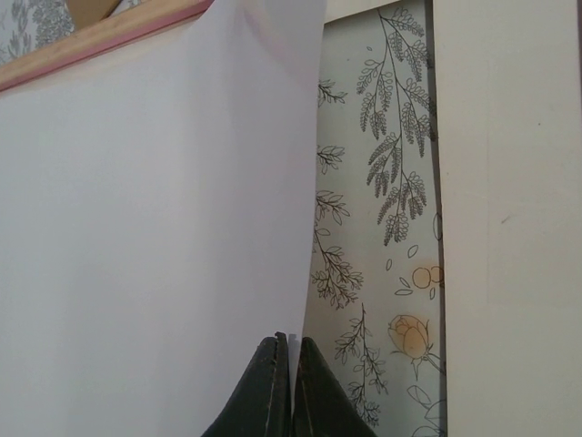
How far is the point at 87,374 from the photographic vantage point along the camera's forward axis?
264 millimetres

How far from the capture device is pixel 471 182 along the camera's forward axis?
161 mm

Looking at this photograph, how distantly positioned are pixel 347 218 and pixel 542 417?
0.107 m

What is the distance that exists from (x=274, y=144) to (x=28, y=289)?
0.244m

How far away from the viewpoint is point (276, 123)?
0.623 ft

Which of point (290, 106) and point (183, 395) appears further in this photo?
point (183, 395)

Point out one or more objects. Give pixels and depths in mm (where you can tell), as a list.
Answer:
- paper (271, 305): 192 mm
- clear pane (366, 228)

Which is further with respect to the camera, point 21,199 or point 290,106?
point 21,199

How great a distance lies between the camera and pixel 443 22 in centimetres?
16.7

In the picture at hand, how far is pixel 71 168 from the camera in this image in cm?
27.8

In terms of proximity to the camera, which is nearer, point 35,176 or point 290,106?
point 290,106

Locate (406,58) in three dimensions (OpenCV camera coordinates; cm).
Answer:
(5.2, -7.2, 17.7)

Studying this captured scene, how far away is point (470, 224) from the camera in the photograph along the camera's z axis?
0.525 feet

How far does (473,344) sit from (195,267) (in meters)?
0.140

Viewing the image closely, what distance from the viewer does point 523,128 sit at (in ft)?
0.501

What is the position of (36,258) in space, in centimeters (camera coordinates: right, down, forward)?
(-19.6, 3.0, 29.7)

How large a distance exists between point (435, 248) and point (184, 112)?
0.154 metres

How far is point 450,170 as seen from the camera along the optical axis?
0.542ft
